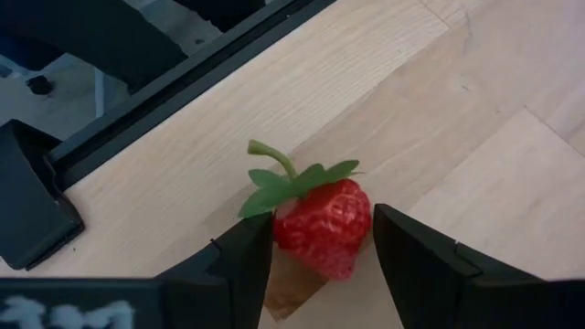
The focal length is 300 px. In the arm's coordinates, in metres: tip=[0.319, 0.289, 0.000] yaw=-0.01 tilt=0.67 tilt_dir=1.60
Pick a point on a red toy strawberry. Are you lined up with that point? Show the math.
Red toy strawberry: at (324, 217)
Spot straight below the gripper: (322, 216)
Error right in the picture ≈ -0.001 m
Error up in the picture ≈ -0.003 m
Picture right, in the arm's axes = (cos(yaw), sin(yaw)) = (cos(-0.01), sin(-0.01)) = (1.000, -0.010)
Picture up, in the arm's axes = (-sin(yaw), cos(yaw)) = (0.010, 1.000)
Move = error right × picture right + error up × picture up = -0.001 × (1.000, -0.010) + (-0.003) × (0.010, 1.000) = (-0.001, -0.003) m
New position = tip + move = (0.319, 0.289) + (-0.001, -0.003) = (0.318, 0.286) m
Length of the move = √((-0.001)² + (-0.003)²) = 0.003 m
Lined up (within 0.02 m)? 0.003 < 0.02, so yes
